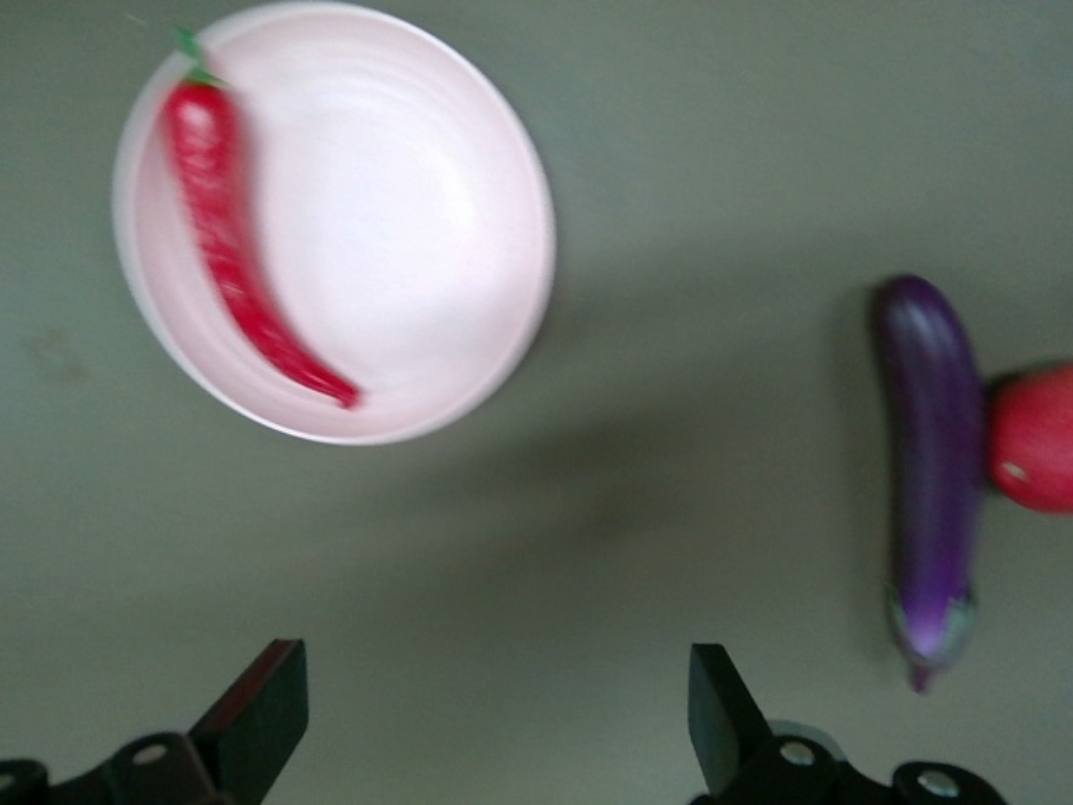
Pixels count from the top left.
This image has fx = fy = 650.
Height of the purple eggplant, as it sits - 37 millimeters
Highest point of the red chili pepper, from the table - 31 millimeters
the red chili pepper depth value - 281 millimeters
